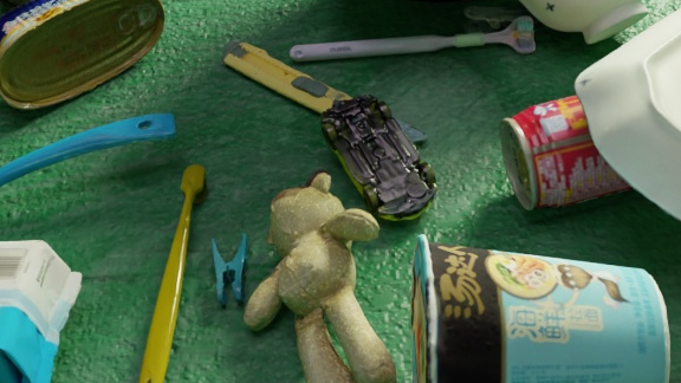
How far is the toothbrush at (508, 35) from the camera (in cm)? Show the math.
Edge pixels: (290, 47), (534, 38)
Actual size parallel to the image plane: about 18.8 cm
Apparent size = sqrt((534 - 290)^2 + (47 - 38)^2) = 244 px
Focal length: about 1080 px
Depth = focal length * actual size / apparent size = 1080 * 18.8 / 244 = 83.2 cm
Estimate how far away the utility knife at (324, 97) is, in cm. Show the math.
Edge pixels: (227, 45), (420, 143)
Actual size parallel to the image plane: about 16.3 cm
Apparent size = sqrt((420 - 227)^2 + (143 - 45)^2) = 216 px
Depth = focal length * actual size / apparent size = 1080 * 16.3 / 216 = 81.5 cm
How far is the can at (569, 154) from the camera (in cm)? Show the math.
Edge pixels: (517, 200), (615, 171)
Actual size parallel to the image plane: about 6.4 cm
Apparent size = sqrt((615 - 517)^2 + (200 - 171)^2) = 102 px
Depth = focal length * actual size / apparent size = 1080 * 6.4 / 102 = 67.8 cm
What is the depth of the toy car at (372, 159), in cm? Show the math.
Edge pixels: (344, 98), (418, 218)
Actual size parallel to the image plane: about 9.4 cm
Apparent size = sqrt((418 - 344)^2 + (218 - 98)^2) = 141 px
Depth = focal length * actual size / apparent size = 1080 * 9.4 / 141 = 72.0 cm
